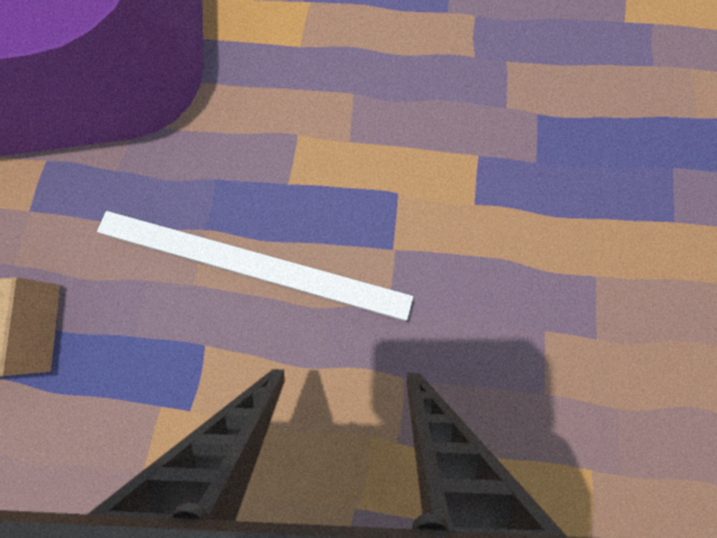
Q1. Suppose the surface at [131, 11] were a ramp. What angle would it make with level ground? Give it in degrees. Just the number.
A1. 90

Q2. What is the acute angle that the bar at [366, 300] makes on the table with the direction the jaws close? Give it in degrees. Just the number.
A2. 15

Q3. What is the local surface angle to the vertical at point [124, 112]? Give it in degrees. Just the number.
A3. 0

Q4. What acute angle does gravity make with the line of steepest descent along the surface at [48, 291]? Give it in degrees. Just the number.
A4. 0

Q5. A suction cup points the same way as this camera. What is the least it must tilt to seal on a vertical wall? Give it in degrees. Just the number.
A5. 78

